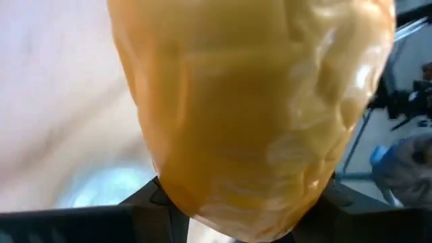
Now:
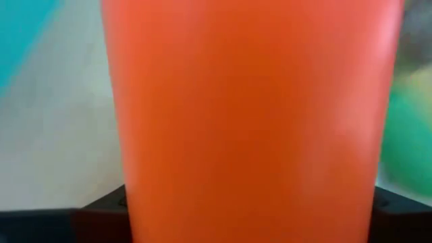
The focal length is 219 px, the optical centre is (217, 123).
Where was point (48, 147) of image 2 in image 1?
out of view
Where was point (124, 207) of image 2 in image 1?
on the gripper
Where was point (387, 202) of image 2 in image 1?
on the gripper
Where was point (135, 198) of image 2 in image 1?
on the gripper
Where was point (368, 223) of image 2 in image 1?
on the gripper
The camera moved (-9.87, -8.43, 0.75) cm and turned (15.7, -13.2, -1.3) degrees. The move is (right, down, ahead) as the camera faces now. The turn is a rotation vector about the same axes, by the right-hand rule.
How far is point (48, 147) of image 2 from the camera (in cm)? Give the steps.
Match in image 1: out of view, so can't triangulate
Estimated depth: about 14.7 cm
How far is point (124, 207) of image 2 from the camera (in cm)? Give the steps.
Match in image 1: it moves with the camera, so can't triangulate
Estimated depth: about 5.8 cm
